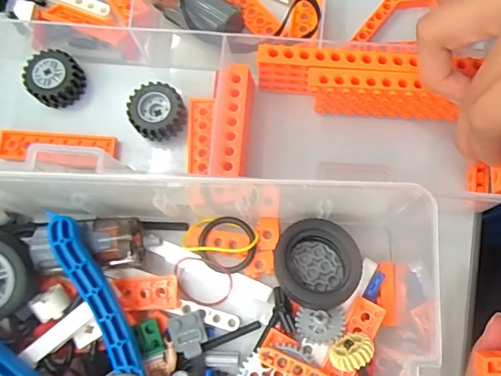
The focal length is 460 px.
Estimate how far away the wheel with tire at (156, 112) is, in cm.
25.4
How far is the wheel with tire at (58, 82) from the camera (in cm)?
25.8
